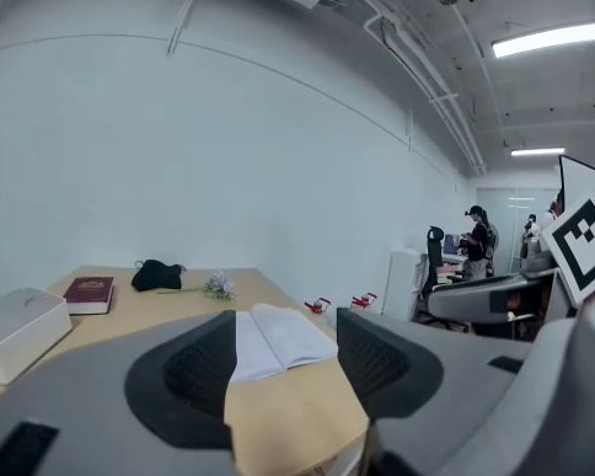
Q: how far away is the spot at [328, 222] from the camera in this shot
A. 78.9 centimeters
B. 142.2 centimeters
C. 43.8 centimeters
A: B. 142.2 centimeters
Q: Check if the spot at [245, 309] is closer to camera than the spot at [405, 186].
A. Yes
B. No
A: A. Yes
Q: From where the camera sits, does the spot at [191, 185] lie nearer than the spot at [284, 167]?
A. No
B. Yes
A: B. Yes
